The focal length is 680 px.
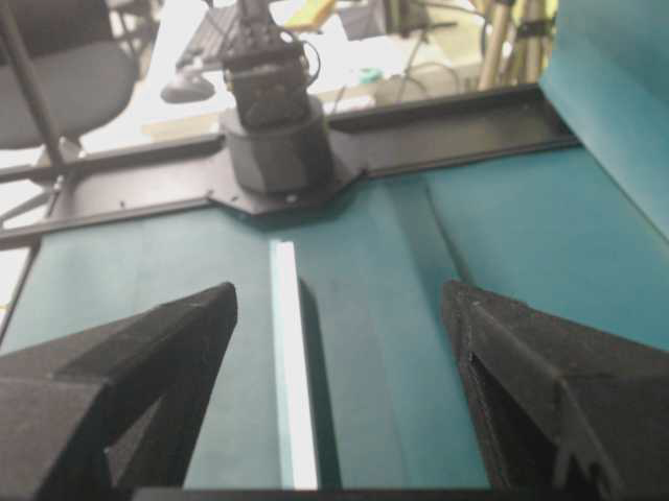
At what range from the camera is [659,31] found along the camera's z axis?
0.600 meters

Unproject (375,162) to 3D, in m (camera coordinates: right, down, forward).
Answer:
(0.053, -0.115, 0.793)

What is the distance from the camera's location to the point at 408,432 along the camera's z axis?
0.502 meters

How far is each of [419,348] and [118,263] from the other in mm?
337

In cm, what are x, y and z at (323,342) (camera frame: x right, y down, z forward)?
(-0.6, 7.1, 58.2)

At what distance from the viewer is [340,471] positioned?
19.08 inches

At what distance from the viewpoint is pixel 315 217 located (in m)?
0.722

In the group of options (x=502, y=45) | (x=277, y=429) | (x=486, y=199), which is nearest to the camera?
(x=277, y=429)

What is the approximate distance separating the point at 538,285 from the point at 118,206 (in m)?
0.483

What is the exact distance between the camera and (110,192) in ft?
2.707

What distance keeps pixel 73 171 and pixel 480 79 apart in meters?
0.558

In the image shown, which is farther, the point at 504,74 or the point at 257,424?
the point at 504,74

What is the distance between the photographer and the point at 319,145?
0.727 m

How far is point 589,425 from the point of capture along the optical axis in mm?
78

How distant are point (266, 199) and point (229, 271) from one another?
108 millimetres

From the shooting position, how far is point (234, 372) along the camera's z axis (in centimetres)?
57.8

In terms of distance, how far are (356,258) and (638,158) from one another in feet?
0.961

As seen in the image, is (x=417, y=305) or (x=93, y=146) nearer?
(x=417, y=305)

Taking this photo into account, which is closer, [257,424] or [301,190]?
[257,424]

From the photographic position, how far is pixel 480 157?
0.771m

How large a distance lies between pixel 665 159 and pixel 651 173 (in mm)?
25

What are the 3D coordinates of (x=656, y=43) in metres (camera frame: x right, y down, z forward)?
(0.292, -0.194, 0.607)

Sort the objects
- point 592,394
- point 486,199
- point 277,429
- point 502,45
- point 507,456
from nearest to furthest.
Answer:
point 592,394 → point 507,456 → point 277,429 → point 486,199 → point 502,45
